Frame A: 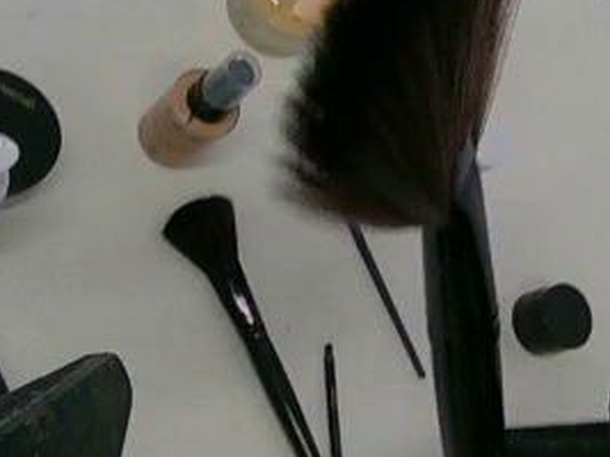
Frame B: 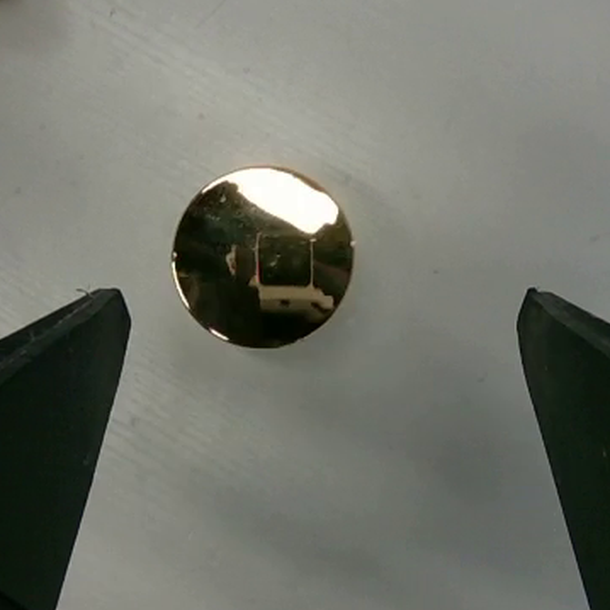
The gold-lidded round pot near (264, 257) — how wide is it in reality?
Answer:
Edge to edge, the gold-lidded round pot near (264, 257) spans 54mm.
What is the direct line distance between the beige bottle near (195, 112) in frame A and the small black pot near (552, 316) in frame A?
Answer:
The estimated distance from the small black pot near (552, 316) in frame A to the beige bottle near (195, 112) in frame A is 267mm.
